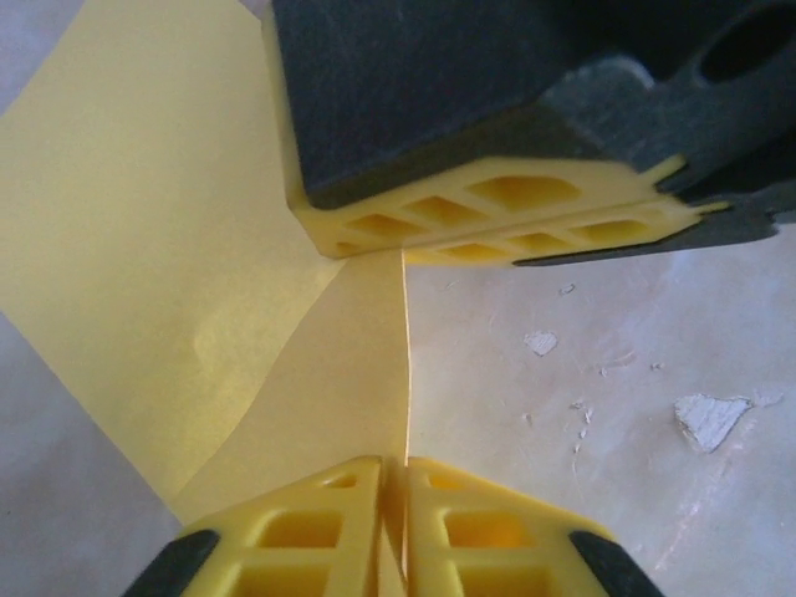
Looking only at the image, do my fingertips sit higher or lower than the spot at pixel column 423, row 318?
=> In the image, the fingertips appear lower than the spot at pixel column 423, row 318.
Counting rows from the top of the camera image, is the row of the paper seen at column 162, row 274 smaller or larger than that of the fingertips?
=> The row number is smaller for the paper seen at column 162, row 274.
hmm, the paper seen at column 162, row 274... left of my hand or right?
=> Left for the paper seen at column 162, row 274.
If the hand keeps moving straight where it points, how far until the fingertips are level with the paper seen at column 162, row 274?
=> 6.1 centimetres in the pointing direction.
